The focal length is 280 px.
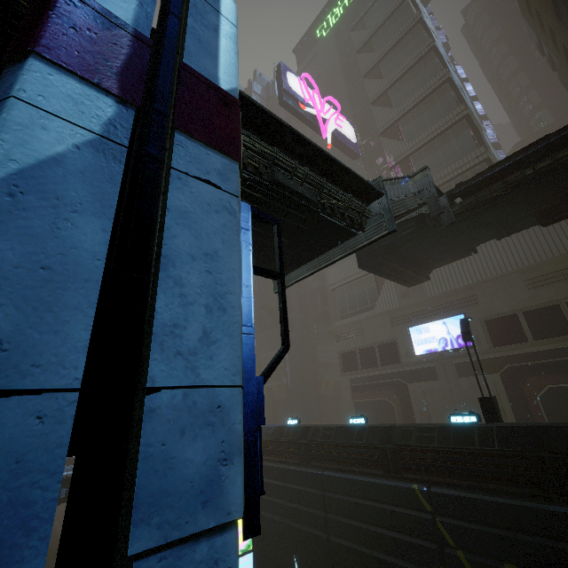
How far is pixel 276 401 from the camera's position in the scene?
41.5 meters

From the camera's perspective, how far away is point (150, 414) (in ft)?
6.27

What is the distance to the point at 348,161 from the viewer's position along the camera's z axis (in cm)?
4088

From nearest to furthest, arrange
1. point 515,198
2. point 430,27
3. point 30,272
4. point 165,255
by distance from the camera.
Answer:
point 30,272
point 165,255
point 515,198
point 430,27

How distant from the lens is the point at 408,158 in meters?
33.8

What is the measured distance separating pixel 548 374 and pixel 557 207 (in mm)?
14047

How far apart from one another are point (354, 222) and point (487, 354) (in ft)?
73.9

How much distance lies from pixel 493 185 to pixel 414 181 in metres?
3.25

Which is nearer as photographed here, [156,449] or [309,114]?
[156,449]

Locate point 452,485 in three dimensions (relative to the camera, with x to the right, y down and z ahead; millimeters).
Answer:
(6708, 8018, 11328)

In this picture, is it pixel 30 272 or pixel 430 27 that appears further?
pixel 430 27

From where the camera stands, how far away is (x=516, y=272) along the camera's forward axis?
2302cm

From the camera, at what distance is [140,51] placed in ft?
9.73

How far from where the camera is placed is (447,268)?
89.8 ft

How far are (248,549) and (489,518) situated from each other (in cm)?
1511

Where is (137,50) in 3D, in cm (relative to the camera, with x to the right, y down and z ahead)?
(-152, -242, 294)

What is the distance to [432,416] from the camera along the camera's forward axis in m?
25.7

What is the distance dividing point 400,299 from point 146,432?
31.6 m

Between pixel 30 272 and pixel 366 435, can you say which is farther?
pixel 366 435

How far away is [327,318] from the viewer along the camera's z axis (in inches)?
1655

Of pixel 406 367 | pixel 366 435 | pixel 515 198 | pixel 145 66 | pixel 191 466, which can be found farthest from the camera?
pixel 406 367

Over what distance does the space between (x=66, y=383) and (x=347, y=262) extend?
121ft

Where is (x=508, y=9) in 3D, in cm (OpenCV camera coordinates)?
(5494, -6734, 6962)
